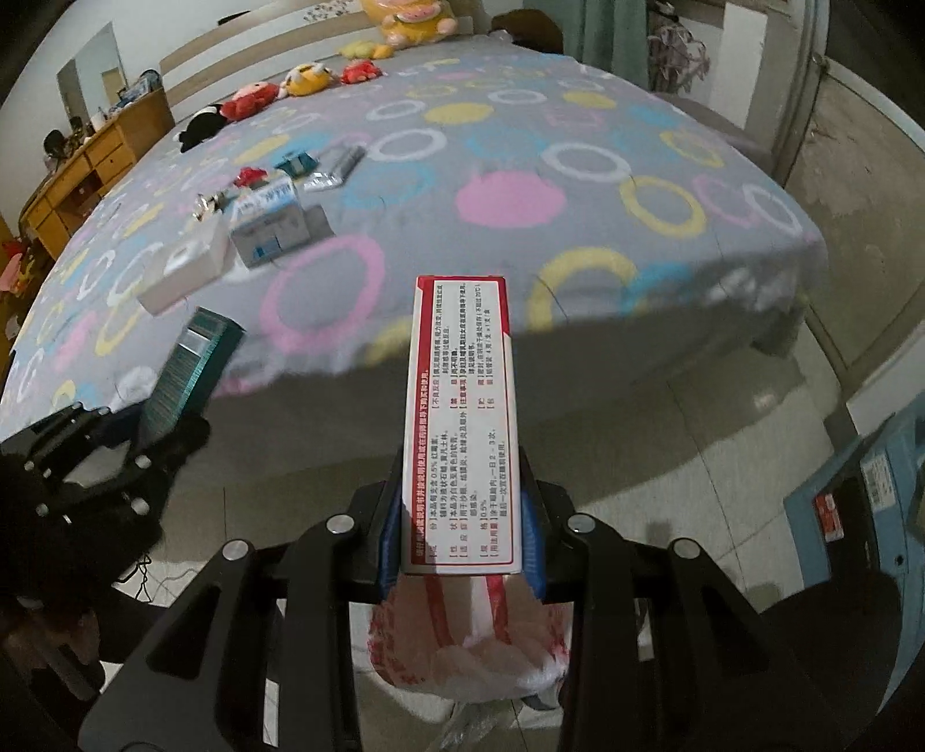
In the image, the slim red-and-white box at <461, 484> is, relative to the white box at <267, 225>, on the right.
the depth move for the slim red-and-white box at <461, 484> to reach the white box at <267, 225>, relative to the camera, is farther
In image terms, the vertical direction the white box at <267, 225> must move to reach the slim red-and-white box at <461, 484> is down.
